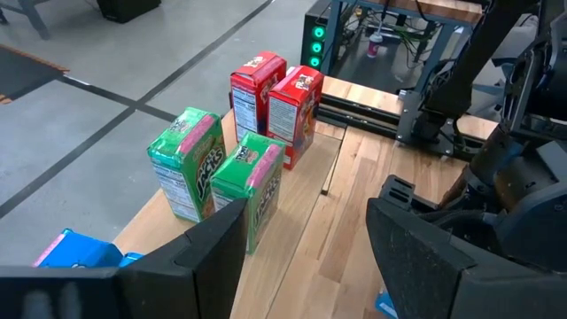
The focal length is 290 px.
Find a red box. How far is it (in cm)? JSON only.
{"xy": [260, 73], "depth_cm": 35.4}
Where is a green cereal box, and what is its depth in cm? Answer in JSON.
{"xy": [186, 151], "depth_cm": 26.7}
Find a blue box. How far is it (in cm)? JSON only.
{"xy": [75, 251], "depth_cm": 19.3}
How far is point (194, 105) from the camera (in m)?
2.085
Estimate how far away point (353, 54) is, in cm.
238.1
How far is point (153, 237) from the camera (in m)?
0.336
